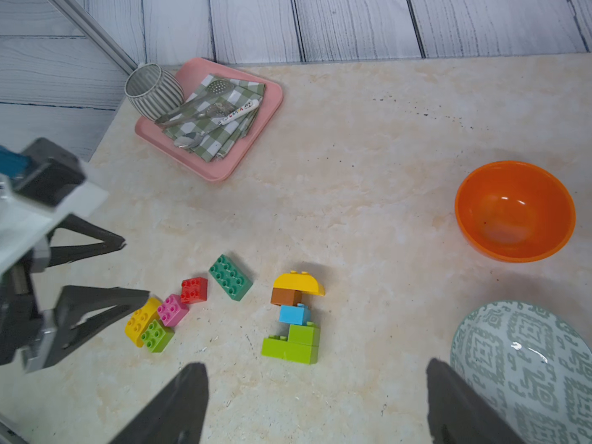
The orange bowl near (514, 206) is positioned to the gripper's right.
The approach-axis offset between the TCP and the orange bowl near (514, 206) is 23.5 cm.
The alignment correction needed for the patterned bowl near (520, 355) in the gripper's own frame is 20.3 cm to the right and 16.3 cm down.
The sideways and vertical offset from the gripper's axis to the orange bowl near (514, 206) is 22.7 cm to the right and 5.9 cm down.
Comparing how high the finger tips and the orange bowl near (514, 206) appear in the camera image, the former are lower.
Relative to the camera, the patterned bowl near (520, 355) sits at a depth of 28.5 cm.
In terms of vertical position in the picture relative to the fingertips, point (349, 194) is further up.
